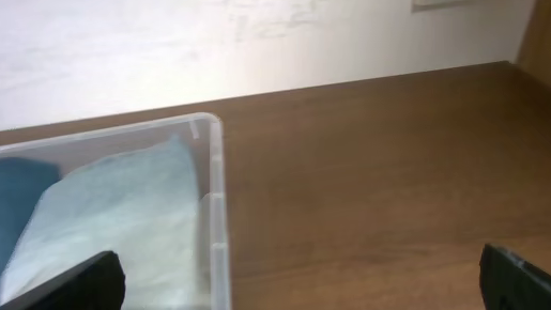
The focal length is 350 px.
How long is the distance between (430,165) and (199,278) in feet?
1.199

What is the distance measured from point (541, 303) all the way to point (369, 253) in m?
0.332

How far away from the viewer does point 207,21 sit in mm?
607

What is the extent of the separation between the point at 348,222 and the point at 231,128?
285 millimetres

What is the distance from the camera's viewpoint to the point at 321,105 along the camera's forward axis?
651 millimetres

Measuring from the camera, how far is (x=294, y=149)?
55.3cm

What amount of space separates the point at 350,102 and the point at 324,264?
0.355 meters

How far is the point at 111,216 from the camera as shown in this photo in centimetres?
30.0

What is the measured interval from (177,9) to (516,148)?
22.97 inches

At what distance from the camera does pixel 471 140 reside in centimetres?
52.5

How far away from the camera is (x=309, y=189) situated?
0.478 m

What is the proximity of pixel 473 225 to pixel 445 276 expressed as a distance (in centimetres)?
8.5

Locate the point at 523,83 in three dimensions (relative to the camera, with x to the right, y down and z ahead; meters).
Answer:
(0.478, -0.137, 0.642)

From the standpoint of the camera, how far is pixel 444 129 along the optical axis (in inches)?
21.72

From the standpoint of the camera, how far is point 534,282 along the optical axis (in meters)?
0.072

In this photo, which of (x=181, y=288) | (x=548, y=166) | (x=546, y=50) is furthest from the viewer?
(x=546, y=50)

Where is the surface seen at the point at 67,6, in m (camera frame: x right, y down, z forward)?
(-0.340, -0.243, 0.568)

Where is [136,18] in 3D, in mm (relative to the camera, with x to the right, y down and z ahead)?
(-237, -233, 591)

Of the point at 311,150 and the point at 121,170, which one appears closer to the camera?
the point at 121,170

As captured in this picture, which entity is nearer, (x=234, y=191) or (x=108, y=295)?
(x=108, y=295)

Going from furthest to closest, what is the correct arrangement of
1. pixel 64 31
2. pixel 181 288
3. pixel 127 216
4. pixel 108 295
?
pixel 64 31 > pixel 127 216 > pixel 181 288 > pixel 108 295

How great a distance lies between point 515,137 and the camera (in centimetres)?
51.9

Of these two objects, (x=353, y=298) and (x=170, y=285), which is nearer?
(x=170, y=285)
